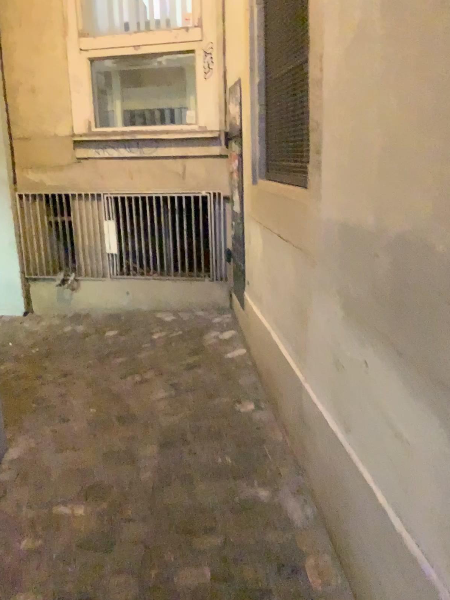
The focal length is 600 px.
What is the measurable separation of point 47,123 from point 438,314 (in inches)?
147

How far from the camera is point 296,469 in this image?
2.12m

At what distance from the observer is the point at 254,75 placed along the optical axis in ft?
9.09

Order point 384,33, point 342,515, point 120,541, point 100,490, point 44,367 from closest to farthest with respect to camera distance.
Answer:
point 384,33 < point 342,515 < point 120,541 < point 100,490 < point 44,367

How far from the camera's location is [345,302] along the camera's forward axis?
1.55m

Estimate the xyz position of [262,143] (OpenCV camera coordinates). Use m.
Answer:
(0.17, -0.70, 2.70)

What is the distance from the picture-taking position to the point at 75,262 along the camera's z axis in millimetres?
4410

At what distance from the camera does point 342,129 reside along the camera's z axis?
1.48 metres

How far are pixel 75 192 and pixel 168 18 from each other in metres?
1.37

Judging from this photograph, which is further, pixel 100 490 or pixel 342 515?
pixel 100 490

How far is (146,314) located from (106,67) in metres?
1.77

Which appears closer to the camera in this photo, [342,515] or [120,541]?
[342,515]

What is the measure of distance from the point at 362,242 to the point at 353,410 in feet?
1.42

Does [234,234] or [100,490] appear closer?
[100,490]

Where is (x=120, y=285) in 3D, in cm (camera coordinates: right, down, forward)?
(-75, -10, 437)

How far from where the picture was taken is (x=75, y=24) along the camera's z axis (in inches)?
159

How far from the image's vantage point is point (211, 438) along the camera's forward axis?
238 cm

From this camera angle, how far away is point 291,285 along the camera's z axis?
2.15 meters

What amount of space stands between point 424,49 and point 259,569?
4.50ft

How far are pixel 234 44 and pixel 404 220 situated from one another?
8.20 feet

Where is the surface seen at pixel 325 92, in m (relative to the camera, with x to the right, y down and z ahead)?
(0.26, -0.55, 1.59)

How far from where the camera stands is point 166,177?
4.03 meters

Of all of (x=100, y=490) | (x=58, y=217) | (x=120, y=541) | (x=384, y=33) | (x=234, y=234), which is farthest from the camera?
(x=58, y=217)
